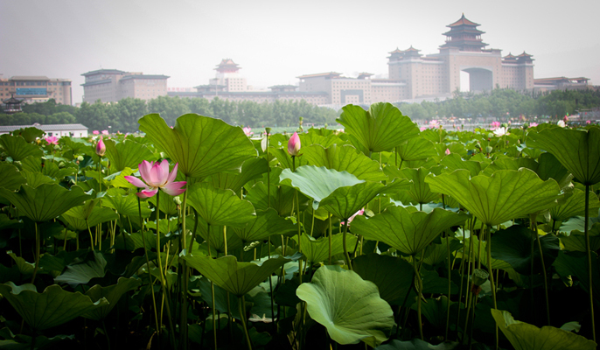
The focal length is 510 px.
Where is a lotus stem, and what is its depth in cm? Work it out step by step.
Position in the image: (148, 262)
Edge pixels: (137, 197), (158, 333)
Apparent size = √((158 − 137)² + (333 − 197)²) = 138 px
Physical size ≈ 60.9 cm
Distance from the camera = focal length × physical size ÷ apparent size = 510 × 60.9 ÷ 138 = 225.1 cm
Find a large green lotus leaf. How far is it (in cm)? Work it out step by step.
Position in the image: (498, 192)
Edge pixels: (425, 180), (558, 198)
Apparent size = √((558 − 425)² + (198 − 180)²) = 134 px
Physical size ≈ 58.1 cm
Distance from the camera = focal length × physical size ÷ apparent size = 510 × 58.1 ÷ 134 = 221.1 cm
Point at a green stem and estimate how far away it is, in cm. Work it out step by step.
Position in the image: (161, 269)
Edge pixels: (157, 192), (171, 345)
Apparent size = √((171 − 157)² + (345 − 192)²) = 154 px
Physical size ≈ 67.0 cm
Distance from the camera = focal length × physical size ÷ apparent size = 510 × 67.0 ÷ 154 = 221.9 cm
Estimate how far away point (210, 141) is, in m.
2.234
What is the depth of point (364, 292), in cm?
221.5
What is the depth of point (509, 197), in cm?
221.8
